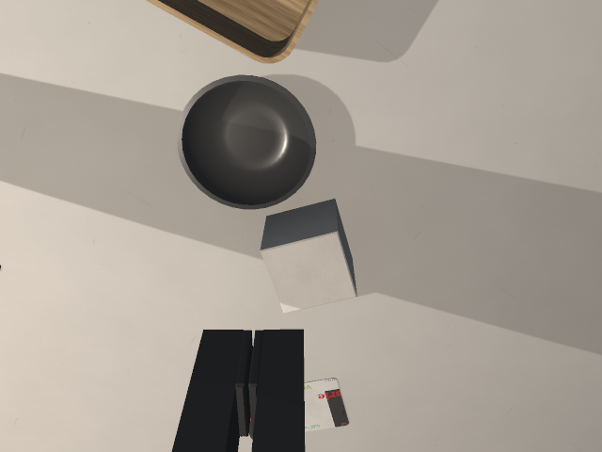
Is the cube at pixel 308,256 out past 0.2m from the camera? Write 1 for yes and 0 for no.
1

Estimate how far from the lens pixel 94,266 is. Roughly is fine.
Roughly 0.37m.

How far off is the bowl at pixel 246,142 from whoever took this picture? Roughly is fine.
Roughly 0.32m.

